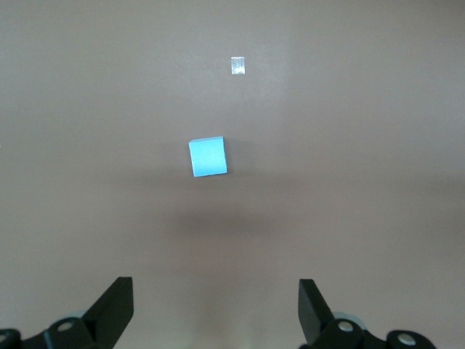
In the wrist camera frame, the gripper points at the blue block by going up.
The forward distance from the fingertips along the tool axis to the blue block is 0.348 m.
The blue block lies to the gripper's left.
